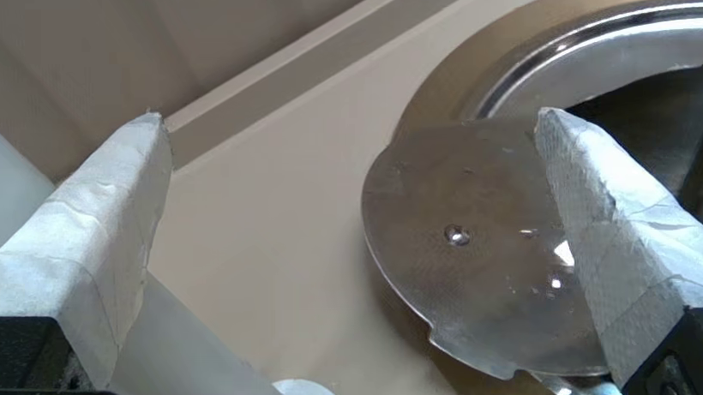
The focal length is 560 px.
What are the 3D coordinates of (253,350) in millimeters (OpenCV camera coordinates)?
(-51, 79, 289)

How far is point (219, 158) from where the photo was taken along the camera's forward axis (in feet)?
1.244

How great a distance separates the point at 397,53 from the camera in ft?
1.270

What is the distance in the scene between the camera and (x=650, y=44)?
311 millimetres

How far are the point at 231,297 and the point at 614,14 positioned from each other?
27.2cm

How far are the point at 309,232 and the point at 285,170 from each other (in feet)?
0.177

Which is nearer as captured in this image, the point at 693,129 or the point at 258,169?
the point at 693,129

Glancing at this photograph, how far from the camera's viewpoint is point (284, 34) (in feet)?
1.280

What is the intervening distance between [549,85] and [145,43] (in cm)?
24.8

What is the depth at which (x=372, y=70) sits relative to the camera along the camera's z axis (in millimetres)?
386

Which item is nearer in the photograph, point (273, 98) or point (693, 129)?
point (693, 129)

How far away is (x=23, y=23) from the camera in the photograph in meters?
0.300

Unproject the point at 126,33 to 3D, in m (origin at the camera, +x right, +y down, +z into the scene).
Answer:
(-0.143, -0.104, 0.335)

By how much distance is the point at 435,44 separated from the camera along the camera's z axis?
38.0 centimetres

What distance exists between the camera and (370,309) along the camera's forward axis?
0.285 meters

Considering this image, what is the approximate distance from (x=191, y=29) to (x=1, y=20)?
0.370 feet

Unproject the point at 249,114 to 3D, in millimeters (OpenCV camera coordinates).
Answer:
(-72, -58, 383)

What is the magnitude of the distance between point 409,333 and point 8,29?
0.277 m

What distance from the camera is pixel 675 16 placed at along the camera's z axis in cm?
31.5
